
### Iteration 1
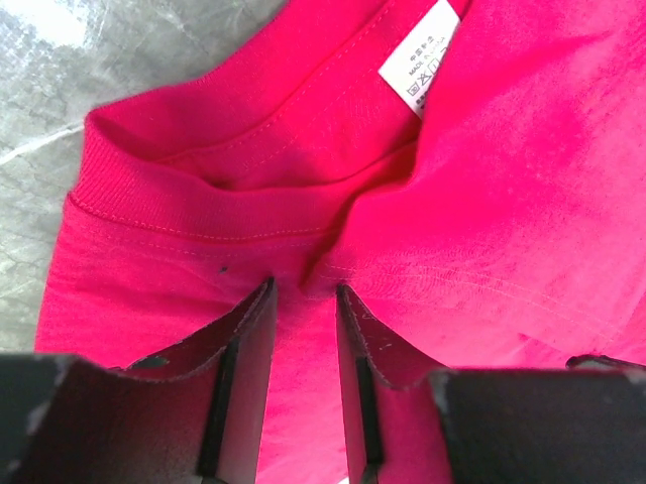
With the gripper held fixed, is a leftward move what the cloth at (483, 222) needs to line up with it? Yes.
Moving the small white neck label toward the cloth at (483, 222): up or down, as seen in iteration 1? Down.
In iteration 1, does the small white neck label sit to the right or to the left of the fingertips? Right.

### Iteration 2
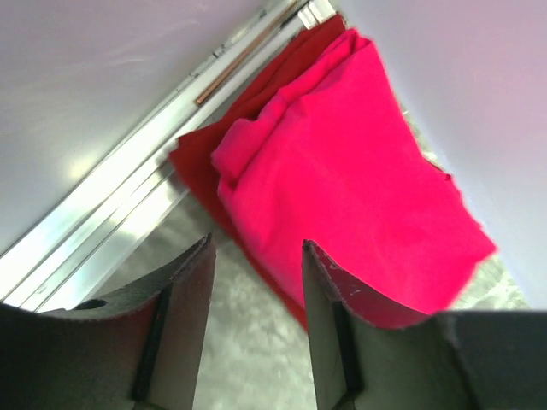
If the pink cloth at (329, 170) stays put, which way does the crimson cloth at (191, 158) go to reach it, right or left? Right.
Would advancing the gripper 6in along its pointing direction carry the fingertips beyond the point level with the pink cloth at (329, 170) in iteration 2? Yes.
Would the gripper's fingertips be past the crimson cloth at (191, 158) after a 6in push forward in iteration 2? Yes.
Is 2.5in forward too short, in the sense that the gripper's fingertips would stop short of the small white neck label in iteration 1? No.
